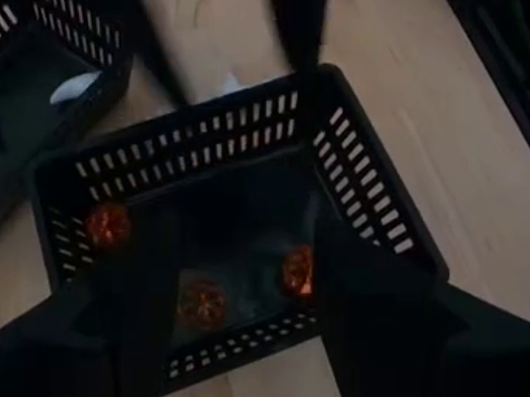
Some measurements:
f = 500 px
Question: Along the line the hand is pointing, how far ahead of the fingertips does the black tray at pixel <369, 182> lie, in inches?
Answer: 4.6 in

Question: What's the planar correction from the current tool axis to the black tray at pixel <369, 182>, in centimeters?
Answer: Right: 6.7 cm / down: 3.6 cm

